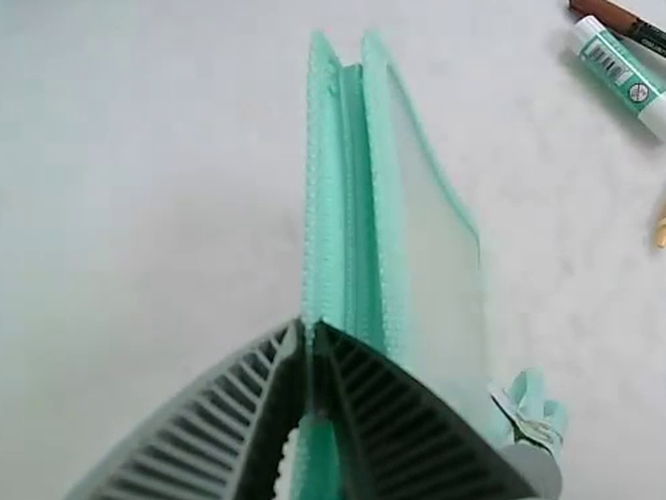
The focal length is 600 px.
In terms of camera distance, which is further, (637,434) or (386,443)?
(637,434)

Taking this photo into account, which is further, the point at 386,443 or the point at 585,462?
the point at 585,462

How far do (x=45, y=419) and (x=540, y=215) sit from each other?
28.9 centimetres

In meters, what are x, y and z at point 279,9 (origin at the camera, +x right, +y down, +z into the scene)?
(-0.031, -0.139, 0.345)

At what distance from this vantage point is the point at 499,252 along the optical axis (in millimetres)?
309

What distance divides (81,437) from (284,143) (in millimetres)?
196

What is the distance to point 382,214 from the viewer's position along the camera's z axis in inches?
6.51

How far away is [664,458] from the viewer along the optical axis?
287 millimetres

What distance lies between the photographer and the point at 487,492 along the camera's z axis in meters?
0.086

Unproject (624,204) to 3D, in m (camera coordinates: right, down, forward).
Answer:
(0.146, -0.023, 0.303)

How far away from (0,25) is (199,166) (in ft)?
0.543

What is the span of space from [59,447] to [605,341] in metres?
0.291

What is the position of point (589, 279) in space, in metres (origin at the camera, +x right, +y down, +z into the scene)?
(0.127, 0.014, 0.301)

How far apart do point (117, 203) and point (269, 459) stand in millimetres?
283

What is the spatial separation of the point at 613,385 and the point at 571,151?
11.7cm

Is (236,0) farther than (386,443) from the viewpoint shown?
Yes

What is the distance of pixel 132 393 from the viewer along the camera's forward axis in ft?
1.104

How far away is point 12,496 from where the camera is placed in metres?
0.336

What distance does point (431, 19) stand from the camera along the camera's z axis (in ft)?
1.060

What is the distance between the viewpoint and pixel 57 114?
368mm

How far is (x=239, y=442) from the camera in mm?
98
